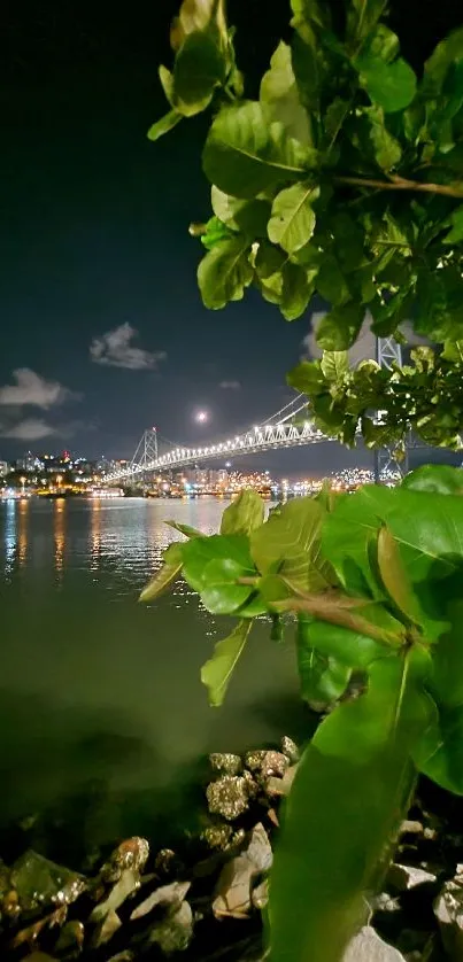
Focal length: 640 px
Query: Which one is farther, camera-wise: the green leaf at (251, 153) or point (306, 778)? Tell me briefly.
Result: My answer is the green leaf at (251, 153).
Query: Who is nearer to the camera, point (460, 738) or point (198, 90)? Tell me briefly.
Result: That would be point (460, 738).
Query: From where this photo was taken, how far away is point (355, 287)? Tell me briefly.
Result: Around 1.346 meters.
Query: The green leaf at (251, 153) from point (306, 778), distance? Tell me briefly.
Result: ~1.012 meters
